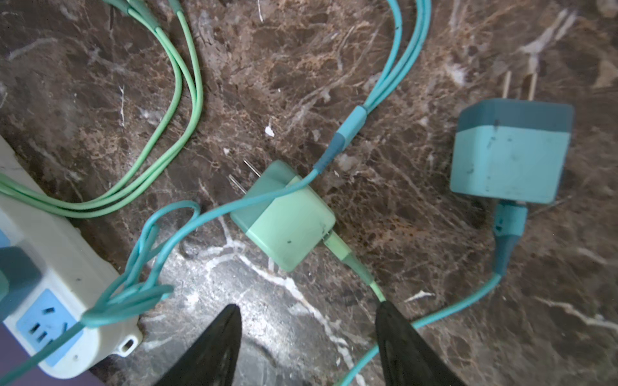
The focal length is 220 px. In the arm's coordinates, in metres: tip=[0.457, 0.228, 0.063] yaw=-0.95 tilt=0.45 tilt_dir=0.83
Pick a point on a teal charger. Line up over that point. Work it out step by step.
Teal charger: pixel (513, 134)
Where the gripper would land: (313, 271)
Error right in the image ≈ 0.097 m
Error up in the image ≈ 0.076 m
Image right, in the arm's axes = (cos(yaw), sin(yaw)) = (cos(-0.95), sin(-0.95)) = (0.582, -0.813)
Image up, in the arm's axes = (-sin(yaw), cos(yaw)) = (0.813, 0.582)
Move = error right × image right + error up × image up = 0.097 × (0.582, -0.813) + 0.076 × (0.813, 0.582) = (0.118, -0.035) m
New position = tip + move = (0.457, 0.228) + (0.118, -0.035) = (0.575, 0.193) m
Distance to move = √(0.118² + (-0.035)²) = 0.123 m
Lined up to begin with (within 0.02 m)? 0.123 ≥ 0.02, so no
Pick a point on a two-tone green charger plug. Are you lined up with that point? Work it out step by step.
Two-tone green charger plug: pixel (286, 224)
Where the gripper would land: (313, 271)
Error right in the image ≈ -0.013 m
Error up in the image ≈ 0.034 m
Image right, in the arm's axes = (cos(yaw), sin(yaw)) = (cos(-0.95), sin(-0.95)) = (0.582, -0.813)
Image up, in the arm's axes = (-sin(yaw), cos(yaw)) = (0.813, 0.582)
Move = error right × image right + error up × image up = -0.013 × (0.582, -0.813) + 0.034 × (0.813, 0.582) = (0.020, 0.030) m
New position = tip + move = (0.457, 0.228) + (0.020, 0.030) = (0.477, 0.258) m
Distance to move = √(0.020² + 0.030²) = 0.036 m
Lined up (within 0.02 m)? 0.036 ≥ 0.02, so no
